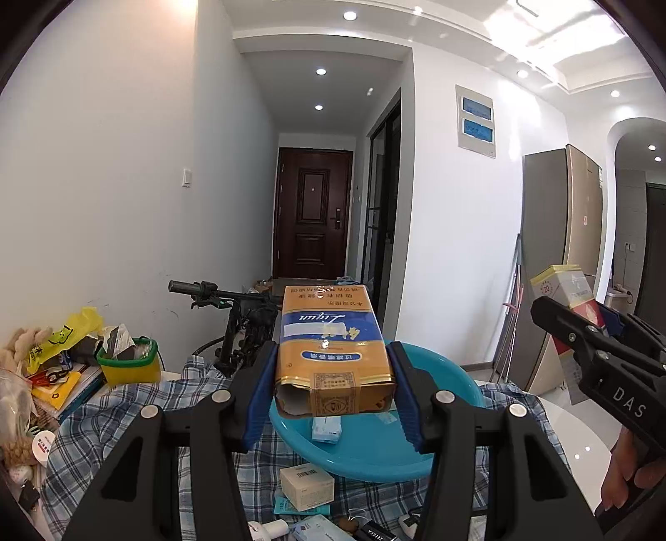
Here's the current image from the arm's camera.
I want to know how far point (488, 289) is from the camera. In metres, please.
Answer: 1.64 meters.
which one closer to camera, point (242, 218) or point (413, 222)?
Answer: Point (413, 222).
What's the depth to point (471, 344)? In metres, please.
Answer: 1.76 meters.
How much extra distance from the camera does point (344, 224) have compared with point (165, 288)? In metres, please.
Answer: 3.14 meters.
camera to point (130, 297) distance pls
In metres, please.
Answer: 0.76 meters.
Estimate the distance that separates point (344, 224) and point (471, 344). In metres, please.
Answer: 2.94 meters.
